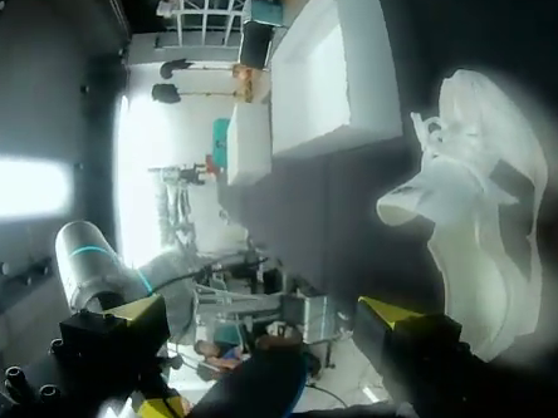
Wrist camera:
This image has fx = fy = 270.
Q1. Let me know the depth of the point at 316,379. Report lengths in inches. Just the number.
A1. 97.0

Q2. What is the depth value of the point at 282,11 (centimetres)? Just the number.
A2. 281.5

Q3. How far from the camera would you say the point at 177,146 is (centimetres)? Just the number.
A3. 412.1

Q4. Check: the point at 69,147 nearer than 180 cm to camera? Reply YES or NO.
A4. NO

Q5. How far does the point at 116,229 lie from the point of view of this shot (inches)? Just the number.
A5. 156.9

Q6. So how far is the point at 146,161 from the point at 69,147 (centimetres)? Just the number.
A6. 137.6

